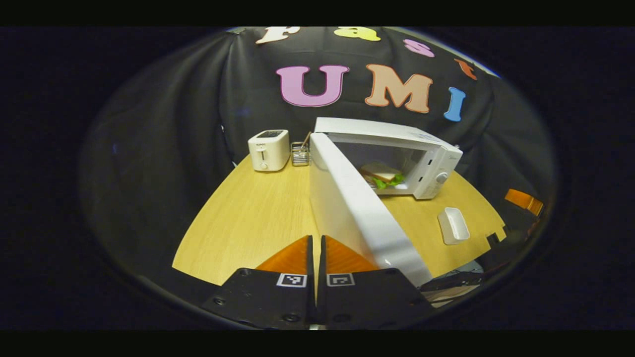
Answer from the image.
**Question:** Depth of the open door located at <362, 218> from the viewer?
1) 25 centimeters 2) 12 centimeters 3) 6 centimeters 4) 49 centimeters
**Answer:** 2

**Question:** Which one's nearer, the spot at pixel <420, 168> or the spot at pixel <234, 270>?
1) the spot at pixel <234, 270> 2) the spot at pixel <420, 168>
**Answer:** 1

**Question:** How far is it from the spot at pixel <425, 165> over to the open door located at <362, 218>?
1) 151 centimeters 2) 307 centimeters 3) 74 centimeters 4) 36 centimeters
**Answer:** 4

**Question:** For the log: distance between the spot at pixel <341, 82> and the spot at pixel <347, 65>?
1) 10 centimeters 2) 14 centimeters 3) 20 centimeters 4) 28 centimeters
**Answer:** 1

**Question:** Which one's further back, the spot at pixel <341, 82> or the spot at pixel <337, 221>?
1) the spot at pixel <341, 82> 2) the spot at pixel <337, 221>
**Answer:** 1

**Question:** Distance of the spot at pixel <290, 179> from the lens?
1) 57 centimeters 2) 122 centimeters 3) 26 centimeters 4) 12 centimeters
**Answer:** 1

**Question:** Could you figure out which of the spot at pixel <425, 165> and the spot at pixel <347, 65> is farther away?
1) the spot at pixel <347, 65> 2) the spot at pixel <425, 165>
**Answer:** 1

